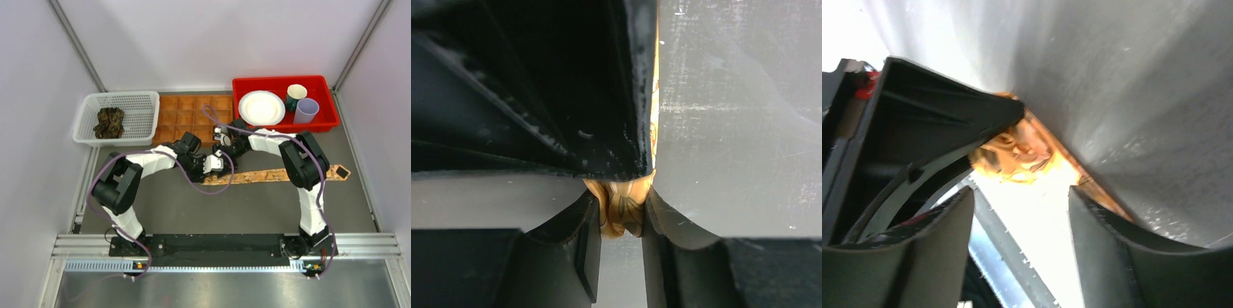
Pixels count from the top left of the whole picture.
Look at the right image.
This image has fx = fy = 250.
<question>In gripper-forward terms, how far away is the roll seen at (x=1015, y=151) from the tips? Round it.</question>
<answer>The roll seen at (x=1015, y=151): 2 cm.</answer>
